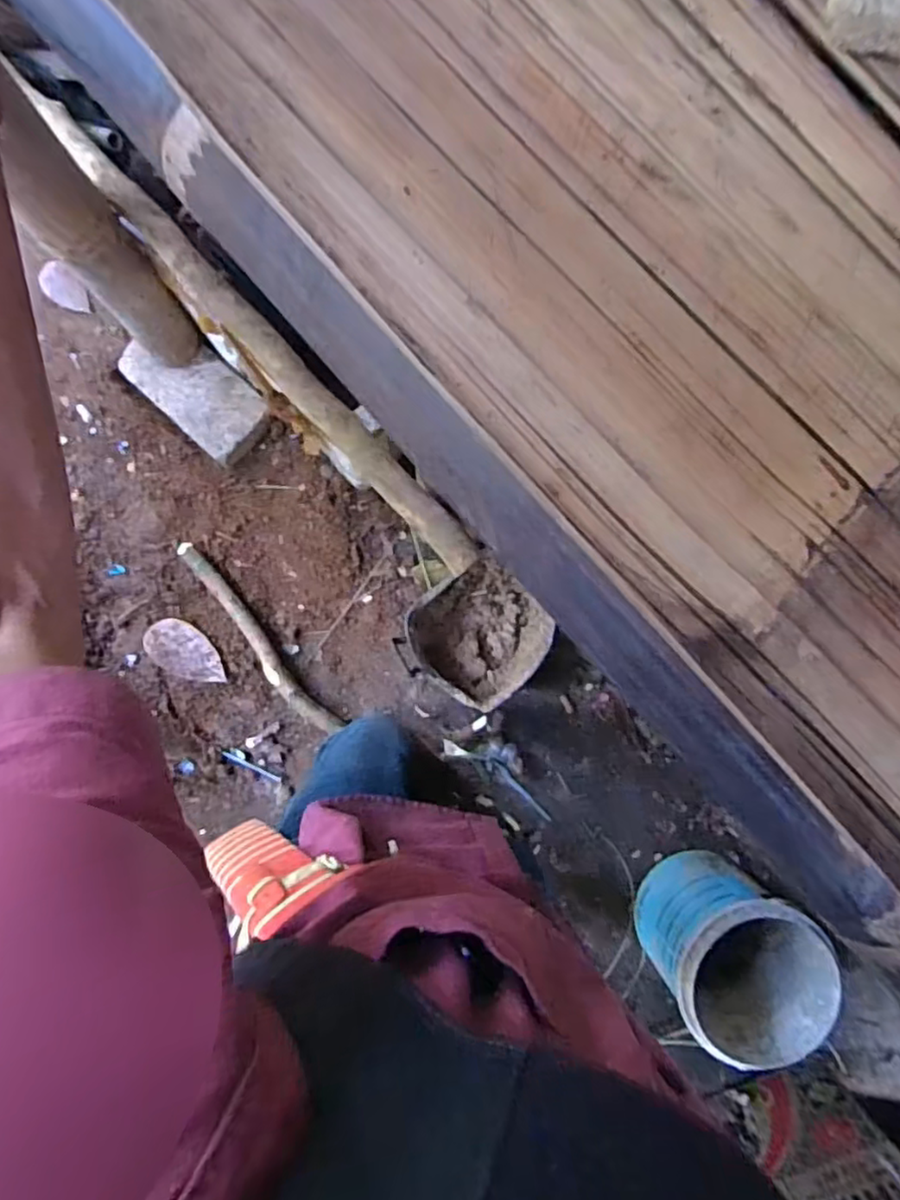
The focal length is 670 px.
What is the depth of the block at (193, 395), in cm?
94.6
